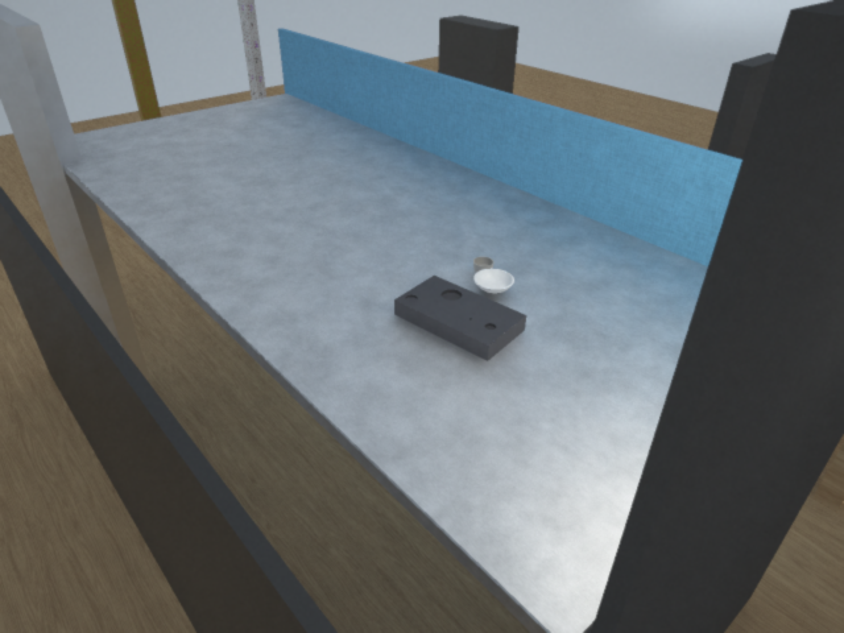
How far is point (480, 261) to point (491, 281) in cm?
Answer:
7cm.
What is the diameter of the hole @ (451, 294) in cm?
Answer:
4cm.
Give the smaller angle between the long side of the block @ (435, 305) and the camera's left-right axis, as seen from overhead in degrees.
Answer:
40°.
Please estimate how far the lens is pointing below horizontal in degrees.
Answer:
35°.
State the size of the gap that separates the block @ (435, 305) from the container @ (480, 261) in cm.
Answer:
11cm.
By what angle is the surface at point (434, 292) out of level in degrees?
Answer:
1°.
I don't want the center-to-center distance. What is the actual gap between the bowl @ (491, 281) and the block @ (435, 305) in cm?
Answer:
4cm.
